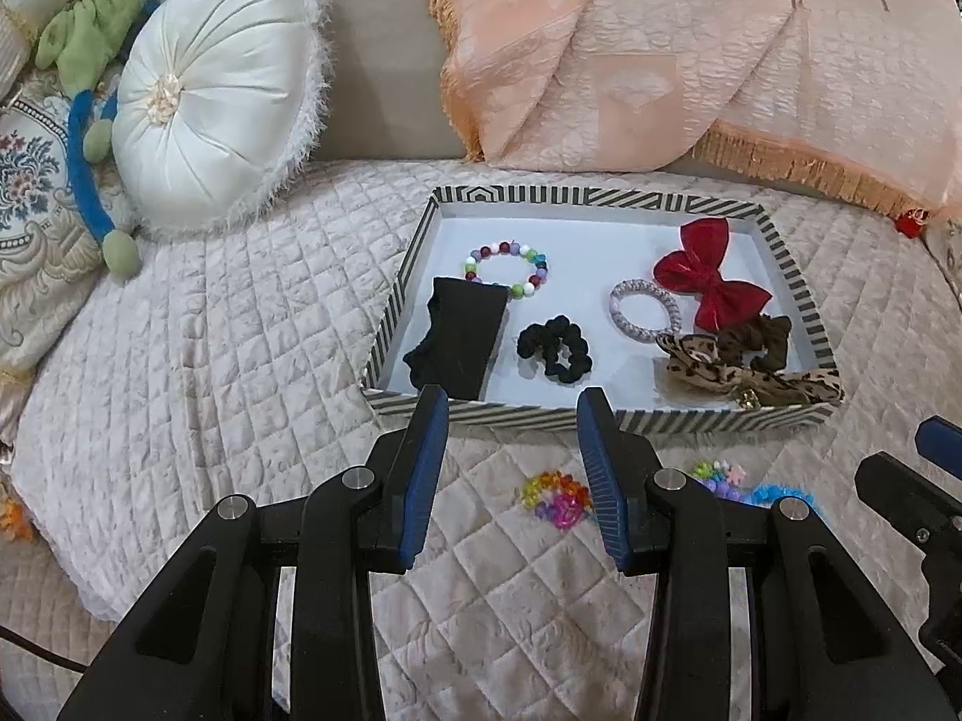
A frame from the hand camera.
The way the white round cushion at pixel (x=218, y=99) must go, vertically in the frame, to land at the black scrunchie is down.
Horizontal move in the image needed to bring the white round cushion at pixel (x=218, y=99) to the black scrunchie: right.
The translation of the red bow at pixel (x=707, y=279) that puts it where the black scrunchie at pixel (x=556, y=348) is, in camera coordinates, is 12.7 centimeters left, 5.1 centimeters down and 2.3 centimeters back.
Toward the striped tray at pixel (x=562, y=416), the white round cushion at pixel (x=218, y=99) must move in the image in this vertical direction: down.
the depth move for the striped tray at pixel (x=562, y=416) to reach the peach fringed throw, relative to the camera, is farther
